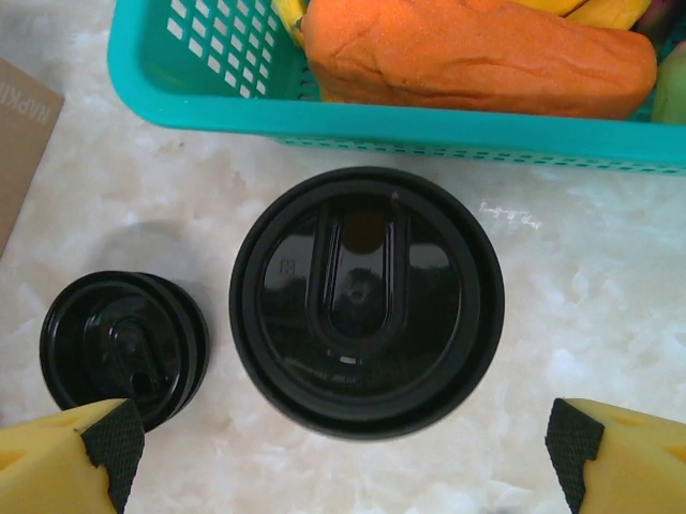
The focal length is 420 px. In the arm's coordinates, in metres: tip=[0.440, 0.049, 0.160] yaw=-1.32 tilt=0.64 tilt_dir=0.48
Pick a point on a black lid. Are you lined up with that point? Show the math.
Black lid: at (368, 299)
Spot straight below the gripper: (360, 401)
Offset right in the picture ≈ 0.002 m
Offset up in the picture ≈ 0.029 m
Picture right, in the arm's axes = (cos(yaw), sin(yaw)) = (cos(-1.32), sin(-1.32)) = (0.248, -0.969)
Picture up, in the arm's axes = (-sin(yaw), cos(yaw)) = (0.969, 0.248)
Move = offset right × picture right + offset up × picture up = 0.002 × (0.248, -0.969) + 0.029 × (0.969, 0.248) = (0.029, 0.005) m
New position = tip + move = (0.440, 0.049) + (0.029, 0.005) = (0.469, 0.054) m
Length of the move = √(0.029² + 0.005²) = 0.029 m
Lined up (within 0.02 m)? 0.029 ≥ 0.02, so no
